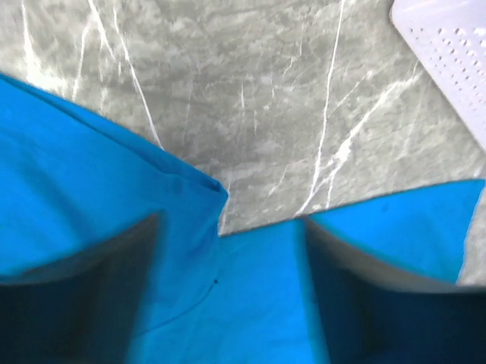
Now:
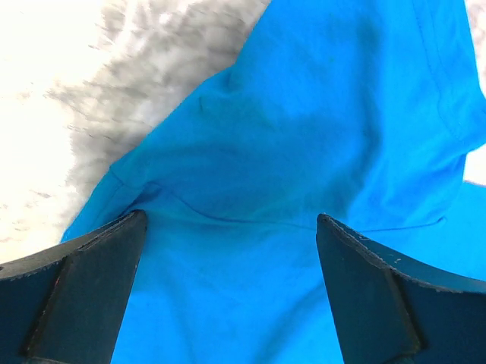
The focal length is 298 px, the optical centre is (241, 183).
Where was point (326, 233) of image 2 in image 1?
on the gripper
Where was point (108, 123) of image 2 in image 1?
out of view
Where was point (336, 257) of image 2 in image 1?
on the gripper
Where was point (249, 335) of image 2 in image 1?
out of view
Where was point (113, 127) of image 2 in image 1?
out of view
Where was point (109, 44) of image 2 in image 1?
out of view
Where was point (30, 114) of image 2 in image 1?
out of view
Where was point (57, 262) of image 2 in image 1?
on the gripper
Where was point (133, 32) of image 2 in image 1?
out of view
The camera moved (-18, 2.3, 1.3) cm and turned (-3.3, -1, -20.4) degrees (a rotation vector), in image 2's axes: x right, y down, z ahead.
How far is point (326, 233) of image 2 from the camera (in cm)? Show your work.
Match in image 1: it moves with the camera, so can't triangulate
Depth by eye ≈ 13.2 cm
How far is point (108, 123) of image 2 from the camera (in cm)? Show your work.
Match in image 1: out of view, so can't triangulate
Depth by eye ≈ 13.1 cm
